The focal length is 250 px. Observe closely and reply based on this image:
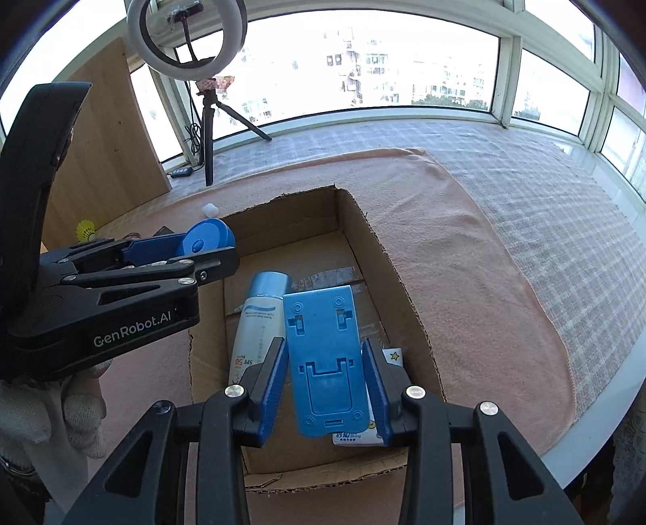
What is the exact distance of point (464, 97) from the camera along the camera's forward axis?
50.0 centimetres

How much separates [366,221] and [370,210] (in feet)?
0.36

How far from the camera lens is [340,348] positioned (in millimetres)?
117

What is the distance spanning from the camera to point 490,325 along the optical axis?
215 millimetres

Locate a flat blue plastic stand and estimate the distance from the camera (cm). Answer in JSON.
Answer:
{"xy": [325, 364], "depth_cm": 11.5}

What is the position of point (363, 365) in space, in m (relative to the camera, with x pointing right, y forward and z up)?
(0.019, 0.111, -0.040)

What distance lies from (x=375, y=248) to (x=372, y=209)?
0.432ft

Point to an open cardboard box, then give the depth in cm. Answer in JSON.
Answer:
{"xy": [388, 263], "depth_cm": 19.7}

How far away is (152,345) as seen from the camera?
247 mm

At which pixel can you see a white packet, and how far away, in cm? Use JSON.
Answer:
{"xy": [355, 438], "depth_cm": 15.0}

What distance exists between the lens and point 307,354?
11.7 centimetres

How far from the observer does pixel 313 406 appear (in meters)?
0.11

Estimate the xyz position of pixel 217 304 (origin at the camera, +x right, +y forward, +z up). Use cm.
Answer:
(-11.2, 24.6, -2.5)

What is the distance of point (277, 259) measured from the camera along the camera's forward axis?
0.29 metres

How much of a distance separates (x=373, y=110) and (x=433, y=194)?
14.36 inches

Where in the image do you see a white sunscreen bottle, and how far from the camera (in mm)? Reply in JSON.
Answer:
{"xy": [259, 319], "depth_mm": 212}

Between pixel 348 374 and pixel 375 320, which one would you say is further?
pixel 375 320

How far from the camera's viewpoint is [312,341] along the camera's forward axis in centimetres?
11.9

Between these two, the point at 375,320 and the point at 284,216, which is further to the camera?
the point at 284,216

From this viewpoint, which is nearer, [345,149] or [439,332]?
[439,332]

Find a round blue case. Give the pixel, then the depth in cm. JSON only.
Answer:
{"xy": [206, 240], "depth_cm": 15.2}

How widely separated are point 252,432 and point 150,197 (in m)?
0.59
